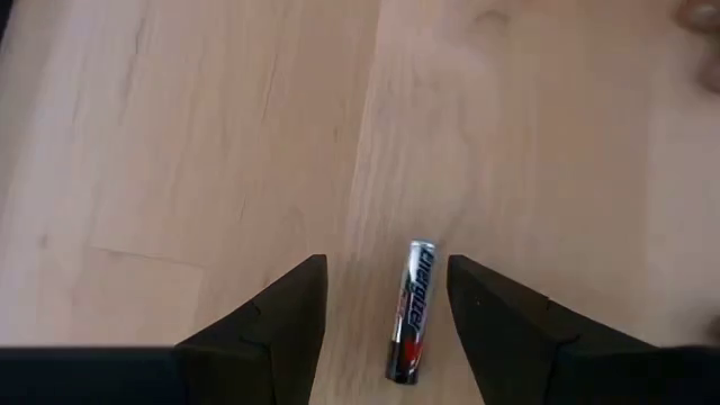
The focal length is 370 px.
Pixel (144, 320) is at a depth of 11.7 cm.
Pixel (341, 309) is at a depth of 11.1 cm.
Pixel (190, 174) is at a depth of 12.3 cm.
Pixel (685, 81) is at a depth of 11.0 cm.
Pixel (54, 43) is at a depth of 13.9 cm.
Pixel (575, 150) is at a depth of 11.0 cm.
